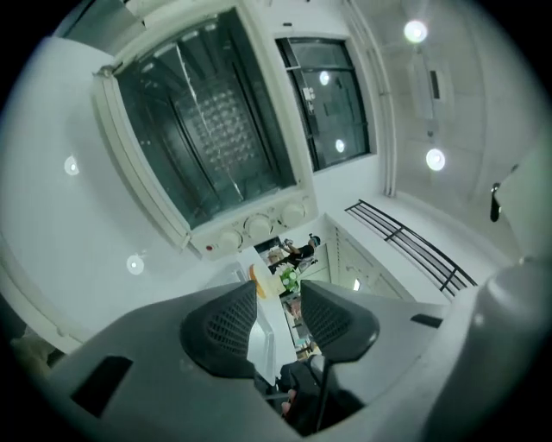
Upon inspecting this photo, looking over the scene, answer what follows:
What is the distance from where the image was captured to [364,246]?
230.8 cm

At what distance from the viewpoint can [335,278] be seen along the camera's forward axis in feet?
18.210

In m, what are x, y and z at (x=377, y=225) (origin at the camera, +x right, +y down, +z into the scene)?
(2.422, 0.146, 2.751)

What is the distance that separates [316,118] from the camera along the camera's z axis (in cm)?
262.1

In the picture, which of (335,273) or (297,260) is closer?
(297,260)

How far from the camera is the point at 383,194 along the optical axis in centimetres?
370.1

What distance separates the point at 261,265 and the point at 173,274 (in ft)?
2.033

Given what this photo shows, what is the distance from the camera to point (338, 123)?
2779mm

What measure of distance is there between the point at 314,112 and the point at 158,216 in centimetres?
349.1

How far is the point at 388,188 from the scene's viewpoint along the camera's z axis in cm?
347.3

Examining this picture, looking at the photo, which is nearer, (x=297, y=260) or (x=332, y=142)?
(x=297, y=260)

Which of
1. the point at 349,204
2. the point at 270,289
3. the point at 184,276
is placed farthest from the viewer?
the point at 349,204

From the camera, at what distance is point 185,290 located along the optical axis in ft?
0.554

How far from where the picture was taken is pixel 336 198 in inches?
136.54

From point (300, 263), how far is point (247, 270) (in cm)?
188.8

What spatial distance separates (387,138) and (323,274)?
5.546 m

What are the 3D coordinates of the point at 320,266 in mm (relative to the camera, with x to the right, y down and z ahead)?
(1715, 1911, 5040)

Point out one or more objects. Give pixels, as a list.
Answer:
- shut glass door [208,113]
- door handle [122,142]
